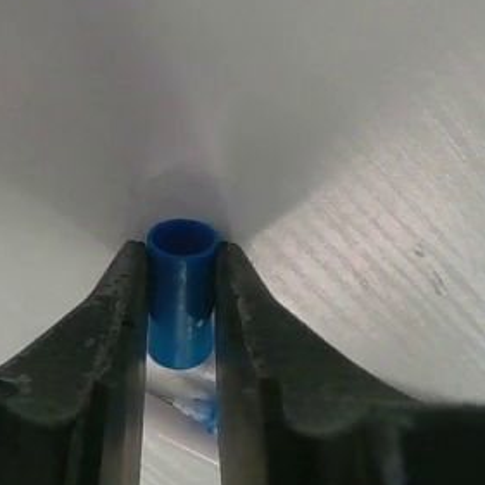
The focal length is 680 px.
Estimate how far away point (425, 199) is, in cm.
13.8
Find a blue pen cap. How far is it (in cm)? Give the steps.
Pixel: (183, 244)
Endpoints: (183, 220), (183, 368)
Apparent size = 368 - 220 = 148 px
Physical size ~ 3.3 cm
Depth = focal length * physical size / apparent size = 680 * 3.3 / 148 = 15.2 cm
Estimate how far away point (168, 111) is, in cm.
13.4
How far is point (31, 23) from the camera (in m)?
0.128
